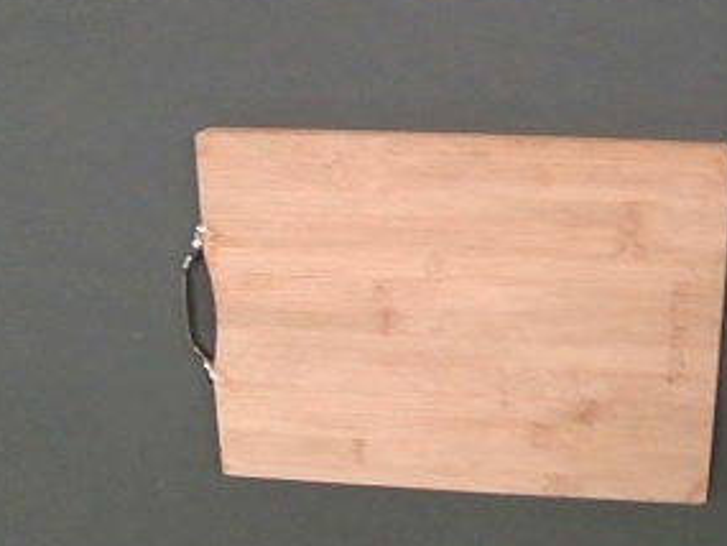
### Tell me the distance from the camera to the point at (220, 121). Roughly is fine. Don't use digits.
Sixty-four centimetres

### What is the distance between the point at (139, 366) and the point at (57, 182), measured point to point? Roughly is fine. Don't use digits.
Thirteen centimetres

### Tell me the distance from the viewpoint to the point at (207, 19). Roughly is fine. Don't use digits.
Sixty-three centimetres

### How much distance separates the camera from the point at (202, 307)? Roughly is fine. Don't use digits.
Sixty-eight centimetres

